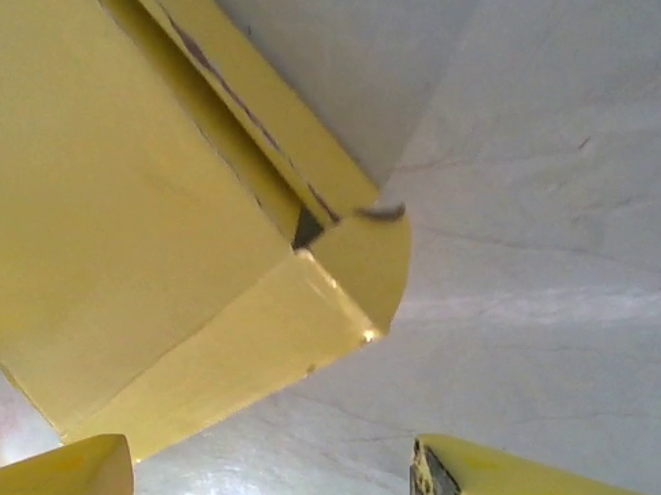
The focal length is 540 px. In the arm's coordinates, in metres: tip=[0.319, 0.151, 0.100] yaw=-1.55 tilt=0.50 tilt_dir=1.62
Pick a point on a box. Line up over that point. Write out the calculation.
Box: pixel (150, 235)
Spot straight below the gripper: (408, 256)
Offset right in the picture: about -0.067 m
Offset up in the picture: about 0.009 m
Picture right, in the arm's axes = (cos(yaw), sin(yaw)) = (cos(-1.55), sin(-1.55)) = (0.021, -1.000)
Picture up, in the arm's axes = (-sin(yaw), cos(yaw)) = (1.000, 0.021)
Move = offset right * picture right + offset up * picture up = -0.067 * (0.021, -1.000) + 0.009 * (1.000, 0.021) = (0.008, 0.067) m
New position = tip + move = (0.319, 0.151) + (0.008, 0.067) = (0.327, 0.218) m
Length of the move = sqrt(0.008^2 + 0.067^2) = 0.067 m
Lined up to begin with (within 0.02 m)? 0.067 >= 0.02, so no
